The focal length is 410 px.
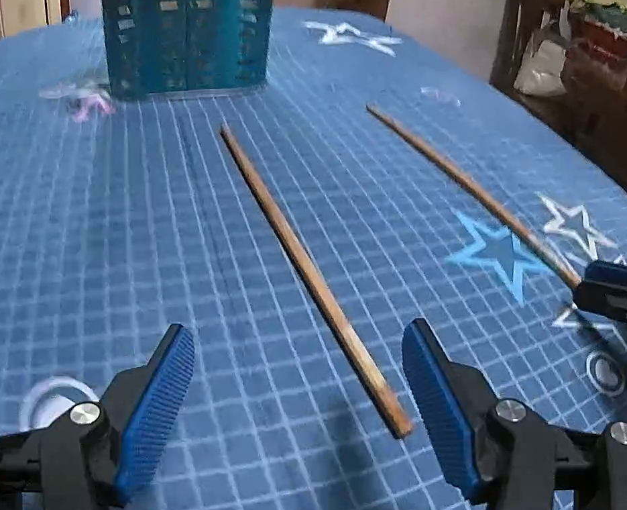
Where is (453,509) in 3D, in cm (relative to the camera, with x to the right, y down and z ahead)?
(4.8, 8.7, 11.4)

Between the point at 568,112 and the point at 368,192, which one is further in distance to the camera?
the point at 568,112

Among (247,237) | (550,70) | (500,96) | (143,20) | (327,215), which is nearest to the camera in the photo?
(247,237)

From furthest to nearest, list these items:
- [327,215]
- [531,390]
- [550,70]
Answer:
[550,70]
[327,215]
[531,390]

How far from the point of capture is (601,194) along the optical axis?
28.8cm

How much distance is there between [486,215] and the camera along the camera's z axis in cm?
23.6

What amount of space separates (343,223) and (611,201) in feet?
0.82

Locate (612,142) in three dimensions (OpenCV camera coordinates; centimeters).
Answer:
(74.2, -26.2, 79.0)

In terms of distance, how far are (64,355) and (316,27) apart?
20.52 inches

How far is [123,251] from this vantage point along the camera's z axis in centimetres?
17.8

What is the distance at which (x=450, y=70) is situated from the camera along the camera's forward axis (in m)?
0.45

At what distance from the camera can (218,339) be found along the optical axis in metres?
0.15

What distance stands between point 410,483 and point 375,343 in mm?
59

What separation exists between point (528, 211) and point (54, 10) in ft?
8.17

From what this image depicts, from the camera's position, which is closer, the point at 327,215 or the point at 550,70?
the point at 327,215

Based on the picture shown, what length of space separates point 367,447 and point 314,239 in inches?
4.11

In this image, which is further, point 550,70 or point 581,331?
point 550,70

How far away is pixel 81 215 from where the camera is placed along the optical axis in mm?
192

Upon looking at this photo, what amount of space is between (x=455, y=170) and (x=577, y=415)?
17.9cm

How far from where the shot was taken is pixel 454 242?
214 millimetres

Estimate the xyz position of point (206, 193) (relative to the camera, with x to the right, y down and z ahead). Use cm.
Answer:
(-5.8, -3.3, 21.6)

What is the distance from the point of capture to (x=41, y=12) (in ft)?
4.63

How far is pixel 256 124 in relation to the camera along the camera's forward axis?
278mm
